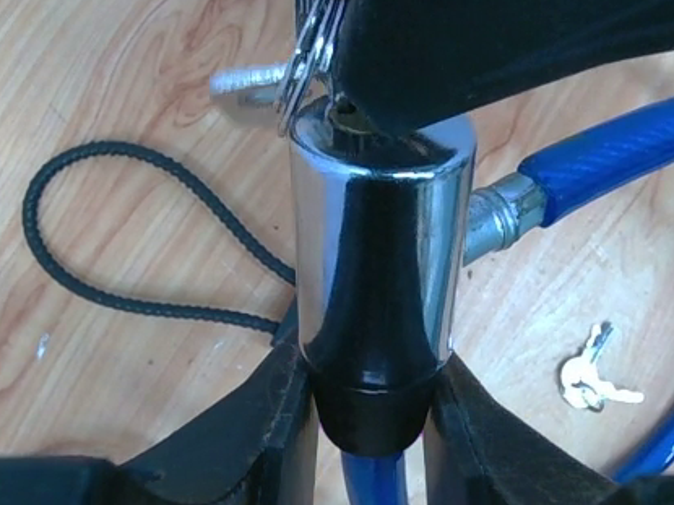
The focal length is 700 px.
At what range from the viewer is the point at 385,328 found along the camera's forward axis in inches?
4.00

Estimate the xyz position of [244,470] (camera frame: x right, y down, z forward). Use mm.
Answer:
(-10, 24, 78)

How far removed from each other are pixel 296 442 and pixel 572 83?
0.238 metres

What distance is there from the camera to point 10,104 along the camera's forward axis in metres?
0.276

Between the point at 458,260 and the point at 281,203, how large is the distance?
183mm

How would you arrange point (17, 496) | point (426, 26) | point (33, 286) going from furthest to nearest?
point (33, 286), point (426, 26), point (17, 496)

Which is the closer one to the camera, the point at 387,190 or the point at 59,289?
the point at 387,190

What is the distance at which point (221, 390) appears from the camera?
0.902ft

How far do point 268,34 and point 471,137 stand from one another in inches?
8.22

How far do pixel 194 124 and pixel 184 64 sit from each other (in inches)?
0.95

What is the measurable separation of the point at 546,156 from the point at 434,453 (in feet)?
0.183

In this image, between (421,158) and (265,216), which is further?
(265,216)

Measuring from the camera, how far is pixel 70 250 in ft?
0.901

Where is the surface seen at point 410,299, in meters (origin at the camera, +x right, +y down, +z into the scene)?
(0.010, 0.007, 0.099)

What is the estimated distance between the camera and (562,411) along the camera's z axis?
0.922ft

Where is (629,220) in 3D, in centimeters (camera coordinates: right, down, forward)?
(12.2, -1.4, 28.6)

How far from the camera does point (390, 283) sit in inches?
3.82

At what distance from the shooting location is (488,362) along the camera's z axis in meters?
0.280

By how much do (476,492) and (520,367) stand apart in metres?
0.218

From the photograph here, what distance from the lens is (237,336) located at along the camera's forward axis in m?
0.276

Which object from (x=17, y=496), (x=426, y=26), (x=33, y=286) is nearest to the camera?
(x=17, y=496)

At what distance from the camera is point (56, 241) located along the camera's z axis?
0.274 meters

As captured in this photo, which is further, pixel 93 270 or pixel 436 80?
pixel 93 270
